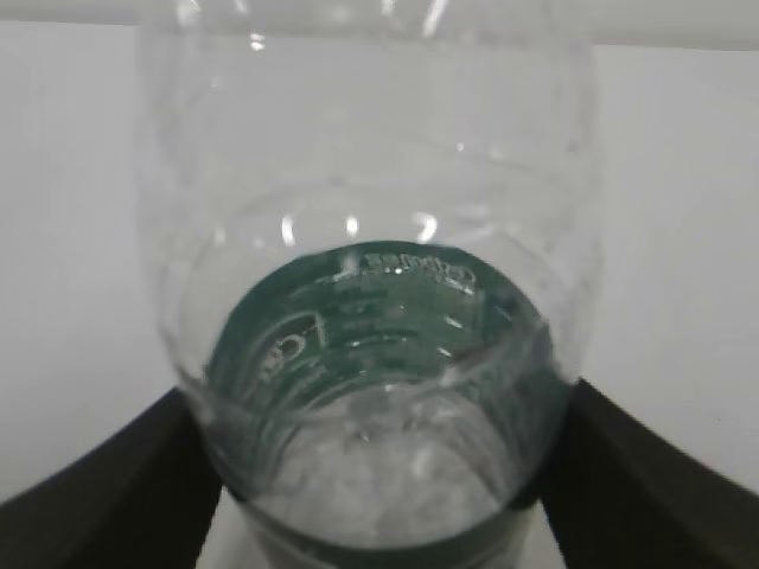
Question: How far is the bottle @ 368,213 from my fingertips? In millimeters, please. No need to be exact.
Answer: about 149 mm

